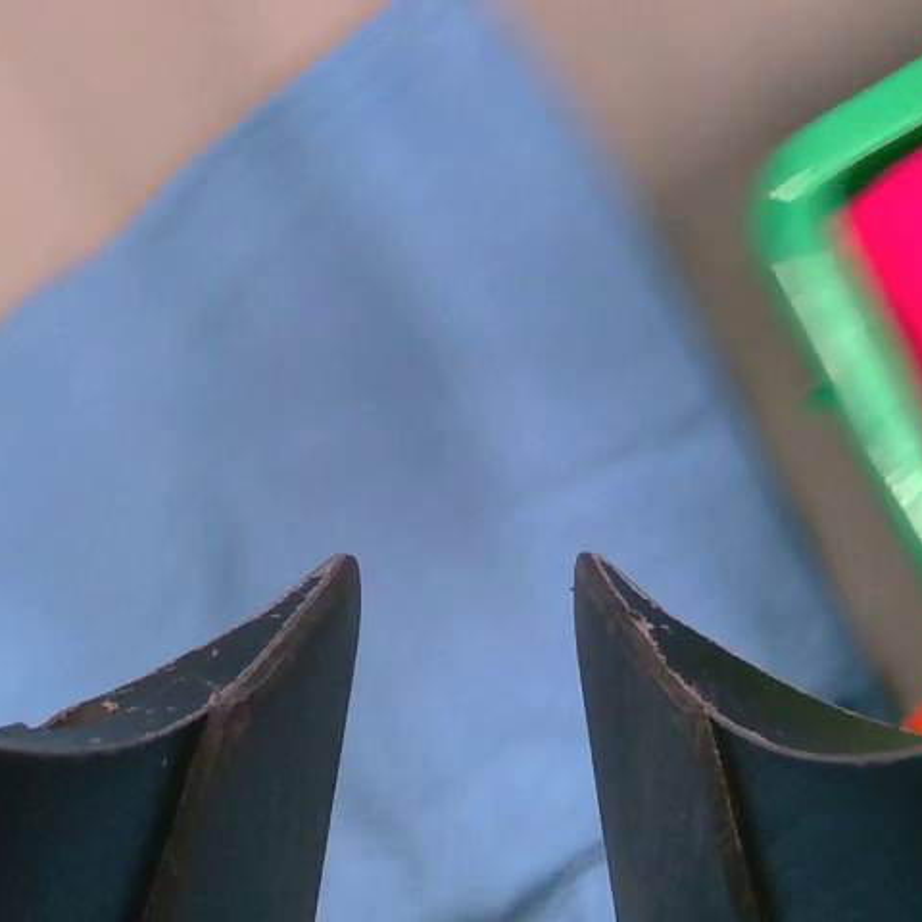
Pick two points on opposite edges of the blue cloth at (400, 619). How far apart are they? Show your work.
Actual size ≈ 24.8 cm
Opposite edges: (96, 255), (602, 861)
Apparent size = √((602 − 96)² + (861 − 255)²) = 789 px
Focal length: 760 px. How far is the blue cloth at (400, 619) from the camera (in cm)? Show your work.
Distance = focal length × actual size / apparent size = 760 × 24.8 / 789 = 23.9 cm
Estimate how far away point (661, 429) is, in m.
0.22
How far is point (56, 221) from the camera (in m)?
0.22
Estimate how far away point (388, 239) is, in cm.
21.6
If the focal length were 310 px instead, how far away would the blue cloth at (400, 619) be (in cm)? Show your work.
Distance = focal length × actual size / apparent size = 310 × 24.8 / 789 = 9.7 cm
